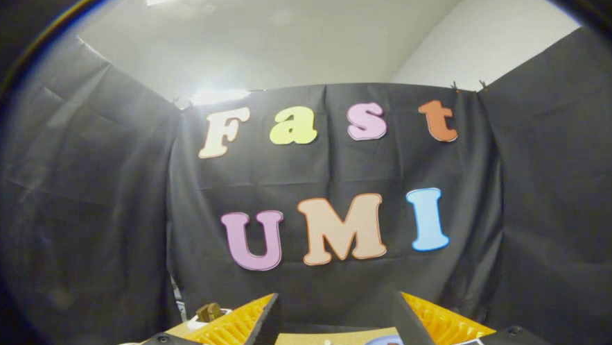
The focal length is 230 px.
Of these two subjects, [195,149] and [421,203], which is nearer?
[421,203]

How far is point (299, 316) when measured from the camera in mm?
789

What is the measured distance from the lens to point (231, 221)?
98.5 centimetres

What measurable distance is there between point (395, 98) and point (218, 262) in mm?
1289

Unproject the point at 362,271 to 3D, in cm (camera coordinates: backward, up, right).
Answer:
(-80.5, -44.8, 22.1)

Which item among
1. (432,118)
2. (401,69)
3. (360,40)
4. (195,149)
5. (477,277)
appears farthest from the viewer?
(401,69)

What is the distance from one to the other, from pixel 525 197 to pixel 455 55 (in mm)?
1309

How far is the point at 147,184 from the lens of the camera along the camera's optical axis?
962 millimetres

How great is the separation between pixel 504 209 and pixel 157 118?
1880 mm

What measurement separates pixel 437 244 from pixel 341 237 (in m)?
0.411

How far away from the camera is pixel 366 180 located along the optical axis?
0.954 metres

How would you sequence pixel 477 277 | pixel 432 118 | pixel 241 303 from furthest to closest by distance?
pixel 432 118 → pixel 241 303 → pixel 477 277

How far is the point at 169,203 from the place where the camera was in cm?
104.5

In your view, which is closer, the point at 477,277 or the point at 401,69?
the point at 477,277

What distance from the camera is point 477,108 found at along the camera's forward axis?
0.961 m

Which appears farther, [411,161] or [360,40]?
[360,40]

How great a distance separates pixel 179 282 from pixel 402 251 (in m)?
1.105

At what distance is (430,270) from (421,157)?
57.6 cm

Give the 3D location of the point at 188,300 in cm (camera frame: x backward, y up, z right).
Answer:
(-87.7, -70.7, -64.5)

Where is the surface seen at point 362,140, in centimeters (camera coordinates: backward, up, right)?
(-103.7, 17.7, 25.7)

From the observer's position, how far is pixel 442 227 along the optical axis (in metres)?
0.799

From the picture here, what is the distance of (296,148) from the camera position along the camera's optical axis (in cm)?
107.2

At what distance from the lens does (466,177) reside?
85.2 cm
